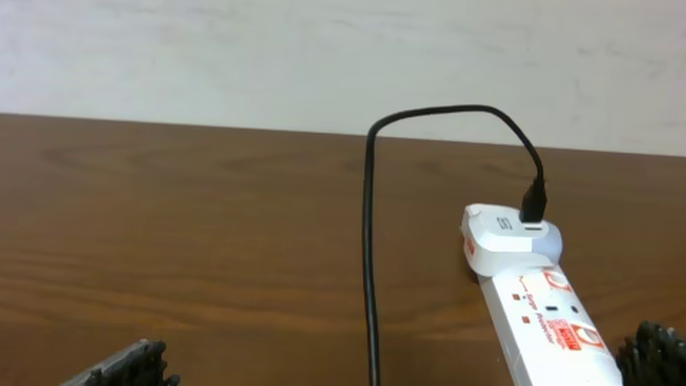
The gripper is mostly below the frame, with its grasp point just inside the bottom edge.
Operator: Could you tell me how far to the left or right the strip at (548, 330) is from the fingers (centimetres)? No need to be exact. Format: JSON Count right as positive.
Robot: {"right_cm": 11}
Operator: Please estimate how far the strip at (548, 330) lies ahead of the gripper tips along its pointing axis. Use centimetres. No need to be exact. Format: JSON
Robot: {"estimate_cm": 17}
